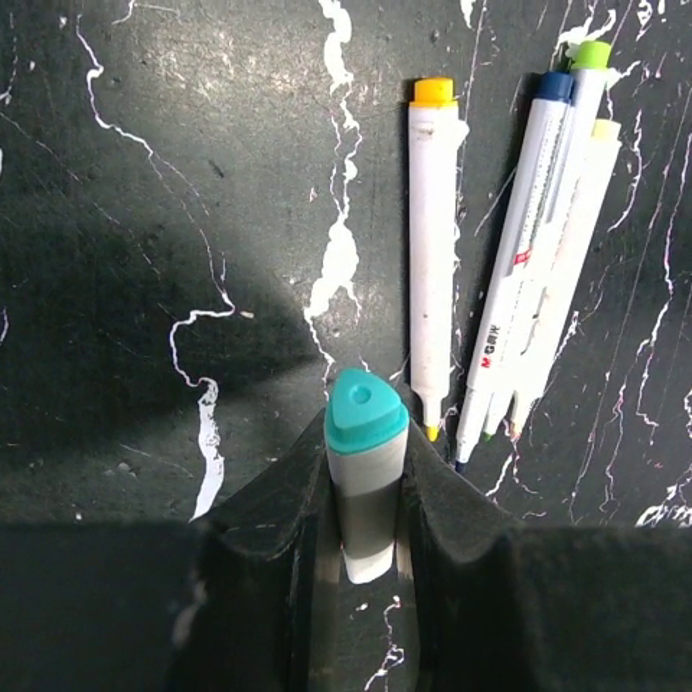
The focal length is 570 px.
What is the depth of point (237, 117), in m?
0.134
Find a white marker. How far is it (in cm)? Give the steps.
Pixel: (532, 186)
Opposite edges: (467, 460), (558, 74)
Size in the image = √((558 - 467)² + (460 - 74)²) = 397 px
Physical size ≈ 12.8 cm
Depth = focal length × physical size / size in the image = 570 × 12.8 / 397 = 18.4 cm
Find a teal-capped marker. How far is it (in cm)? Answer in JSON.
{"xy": [365, 411], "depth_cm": 10.4}
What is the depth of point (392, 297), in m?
0.172
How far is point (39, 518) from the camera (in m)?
0.150
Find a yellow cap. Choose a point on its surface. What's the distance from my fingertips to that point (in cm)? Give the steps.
Where the fingertips would meet: at (369, 421), depth ≈ 14.9 cm
Yellow cap: at (436, 90), depth ≈ 14.3 cm
Ahead = object depth - fingertip depth = 14.3 - 14.9 = -0.6 cm
Right of the fingertips ≈ 1.7 cm
Down from the fingertips ≈ -8.5 cm
Straight-line distance = √(ahead² + right² + down²) = √((-0.6)² + 1.7² + (-8.5)²) = 8.7 cm
